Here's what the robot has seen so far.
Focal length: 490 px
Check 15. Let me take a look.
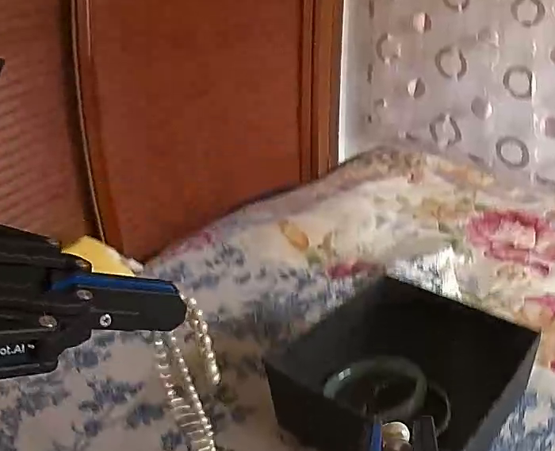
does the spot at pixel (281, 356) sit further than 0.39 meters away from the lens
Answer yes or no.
no
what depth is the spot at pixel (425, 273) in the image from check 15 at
around 0.92 meters
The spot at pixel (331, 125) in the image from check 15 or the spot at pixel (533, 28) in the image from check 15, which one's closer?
the spot at pixel (533, 28) in the image from check 15
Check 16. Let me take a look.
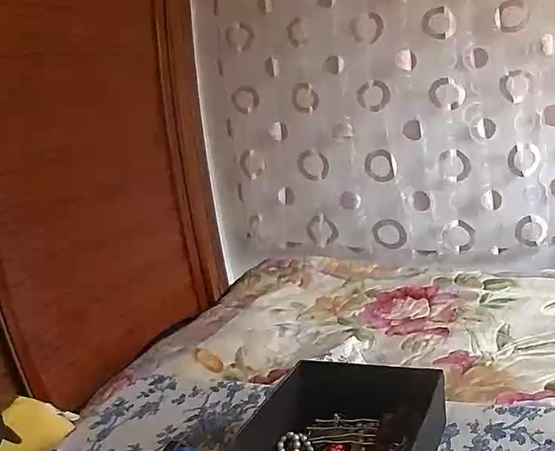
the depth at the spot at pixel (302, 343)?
around 1.17 meters
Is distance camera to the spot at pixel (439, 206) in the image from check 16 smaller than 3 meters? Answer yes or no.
yes
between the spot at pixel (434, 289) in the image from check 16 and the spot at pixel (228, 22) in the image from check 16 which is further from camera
the spot at pixel (228, 22) in the image from check 16
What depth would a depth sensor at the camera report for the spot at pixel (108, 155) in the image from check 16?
around 1.22 meters
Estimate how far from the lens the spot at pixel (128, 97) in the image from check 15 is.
around 0.99 meters
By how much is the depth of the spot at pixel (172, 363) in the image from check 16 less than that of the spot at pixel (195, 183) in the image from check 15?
0.18 meters
